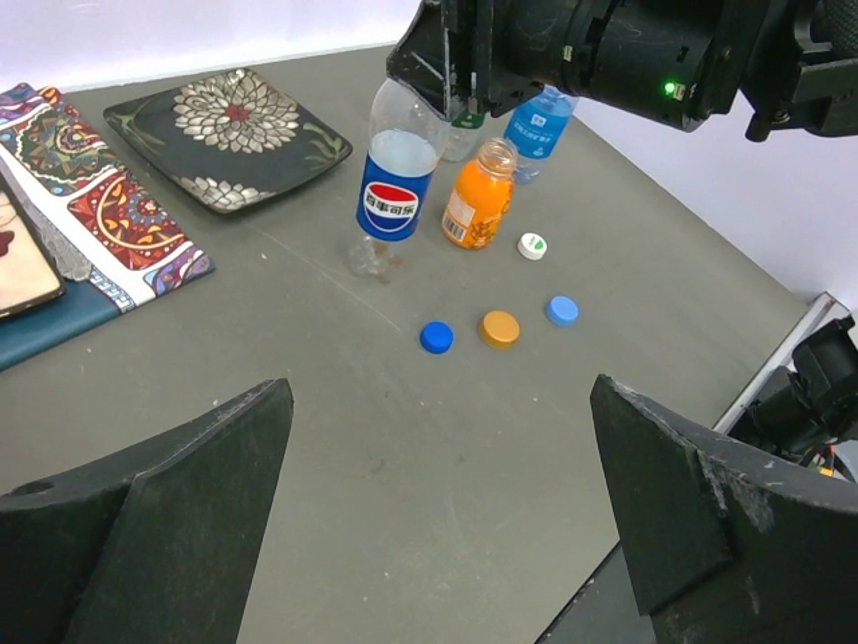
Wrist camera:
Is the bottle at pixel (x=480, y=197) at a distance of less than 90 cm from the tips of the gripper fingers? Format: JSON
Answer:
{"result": true}
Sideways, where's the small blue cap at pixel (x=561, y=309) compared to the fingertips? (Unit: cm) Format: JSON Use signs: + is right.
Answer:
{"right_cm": 13.0}
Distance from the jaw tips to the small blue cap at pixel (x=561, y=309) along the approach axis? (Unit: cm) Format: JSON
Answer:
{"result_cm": 29.4}
